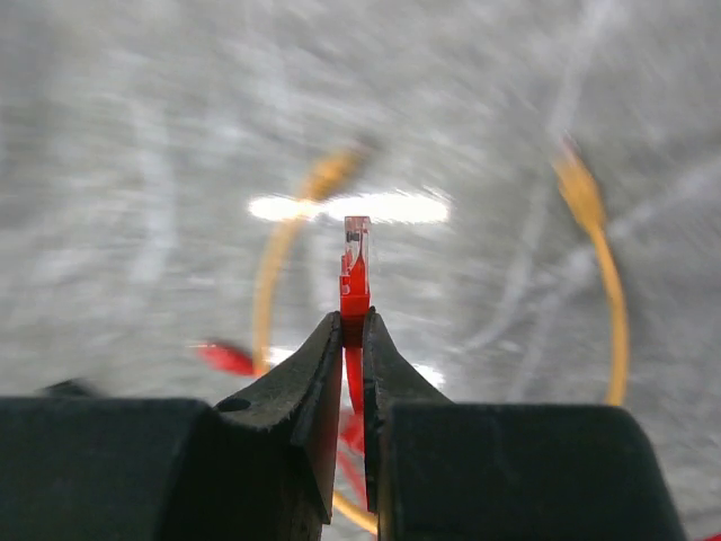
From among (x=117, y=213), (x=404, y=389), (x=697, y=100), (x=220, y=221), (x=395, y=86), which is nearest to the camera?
(x=404, y=389)

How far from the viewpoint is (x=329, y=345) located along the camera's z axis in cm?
11.1

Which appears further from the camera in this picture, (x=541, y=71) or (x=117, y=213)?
(x=117, y=213)

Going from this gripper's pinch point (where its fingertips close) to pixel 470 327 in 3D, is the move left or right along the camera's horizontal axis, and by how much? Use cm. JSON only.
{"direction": "right", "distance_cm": 5.8}

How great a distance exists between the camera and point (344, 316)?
0.138 metres

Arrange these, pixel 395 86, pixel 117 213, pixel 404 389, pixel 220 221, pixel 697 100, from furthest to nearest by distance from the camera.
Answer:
pixel 117 213 → pixel 220 221 → pixel 395 86 → pixel 697 100 → pixel 404 389

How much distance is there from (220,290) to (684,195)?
25.4 cm

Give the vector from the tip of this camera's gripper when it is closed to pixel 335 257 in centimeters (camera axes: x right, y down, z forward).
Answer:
(-1.4, -2.4, 10.3)

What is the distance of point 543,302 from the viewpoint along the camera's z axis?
0.219 metres

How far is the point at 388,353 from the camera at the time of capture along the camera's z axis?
105 millimetres

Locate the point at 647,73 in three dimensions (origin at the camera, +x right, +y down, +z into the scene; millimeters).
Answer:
(122, -85, 192)

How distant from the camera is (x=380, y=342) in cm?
11.3

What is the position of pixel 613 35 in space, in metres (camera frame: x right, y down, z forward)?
(0.108, -0.103, 0.194)

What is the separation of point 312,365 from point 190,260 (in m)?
0.217

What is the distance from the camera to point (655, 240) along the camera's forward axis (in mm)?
200

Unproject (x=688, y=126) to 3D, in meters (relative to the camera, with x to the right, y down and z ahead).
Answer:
(0.139, -0.061, 0.190)

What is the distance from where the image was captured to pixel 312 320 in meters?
0.263

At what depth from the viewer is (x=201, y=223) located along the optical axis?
0.279m

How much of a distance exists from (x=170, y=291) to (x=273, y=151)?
0.391 feet

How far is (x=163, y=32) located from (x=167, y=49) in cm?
1.0

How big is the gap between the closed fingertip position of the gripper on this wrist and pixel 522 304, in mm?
110

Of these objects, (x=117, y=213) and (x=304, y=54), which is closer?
(x=304, y=54)

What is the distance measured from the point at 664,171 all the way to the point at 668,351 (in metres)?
0.082

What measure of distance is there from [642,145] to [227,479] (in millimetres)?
220

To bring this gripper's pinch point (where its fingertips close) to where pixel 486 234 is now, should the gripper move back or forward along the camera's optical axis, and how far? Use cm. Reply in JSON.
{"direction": "forward", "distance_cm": 7.4}

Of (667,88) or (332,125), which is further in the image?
(332,125)

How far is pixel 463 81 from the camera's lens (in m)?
0.218
